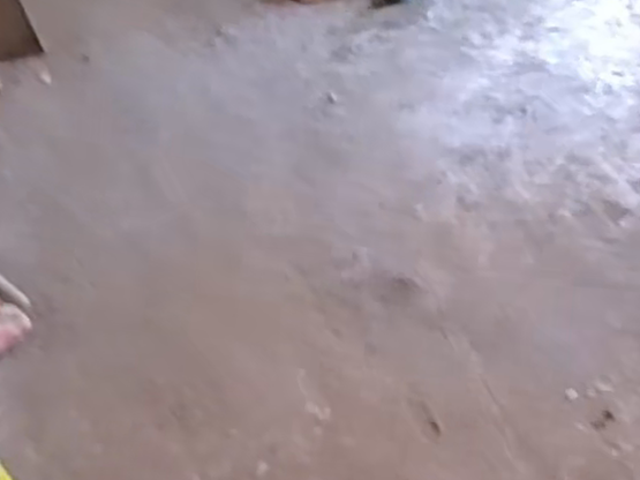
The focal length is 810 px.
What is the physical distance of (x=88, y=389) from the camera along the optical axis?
2.032 meters

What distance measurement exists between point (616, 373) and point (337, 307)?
2.456 ft

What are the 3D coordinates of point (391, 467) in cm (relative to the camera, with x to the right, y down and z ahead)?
(15.7, 49.5, 171.3)

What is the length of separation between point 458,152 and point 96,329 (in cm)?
121.4

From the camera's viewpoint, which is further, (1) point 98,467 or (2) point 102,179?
(2) point 102,179

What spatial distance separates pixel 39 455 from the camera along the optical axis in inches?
74.56

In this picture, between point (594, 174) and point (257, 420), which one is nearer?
point (257, 420)

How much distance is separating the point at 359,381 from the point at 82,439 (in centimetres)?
63.9

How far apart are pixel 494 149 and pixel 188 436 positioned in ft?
4.350

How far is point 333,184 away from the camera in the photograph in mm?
2538

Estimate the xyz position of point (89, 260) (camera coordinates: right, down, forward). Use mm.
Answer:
(-603, 63, 2319)

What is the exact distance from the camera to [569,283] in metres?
2.043

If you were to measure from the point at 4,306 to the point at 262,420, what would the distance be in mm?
790

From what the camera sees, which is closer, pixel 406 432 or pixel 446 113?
pixel 406 432

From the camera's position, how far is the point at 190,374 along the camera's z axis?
2.026 metres

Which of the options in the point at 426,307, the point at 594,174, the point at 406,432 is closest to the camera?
the point at 406,432

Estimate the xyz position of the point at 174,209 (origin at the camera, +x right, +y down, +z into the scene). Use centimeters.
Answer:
(-39.3, -7.8, 239.9)

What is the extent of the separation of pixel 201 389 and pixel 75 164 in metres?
0.905

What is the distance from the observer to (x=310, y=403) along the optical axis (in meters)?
1.909

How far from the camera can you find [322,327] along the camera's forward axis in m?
2.098

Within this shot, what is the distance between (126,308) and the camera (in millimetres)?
2197

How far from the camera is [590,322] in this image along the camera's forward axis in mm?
1917

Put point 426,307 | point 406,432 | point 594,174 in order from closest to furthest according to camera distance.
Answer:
point 406,432 → point 426,307 → point 594,174
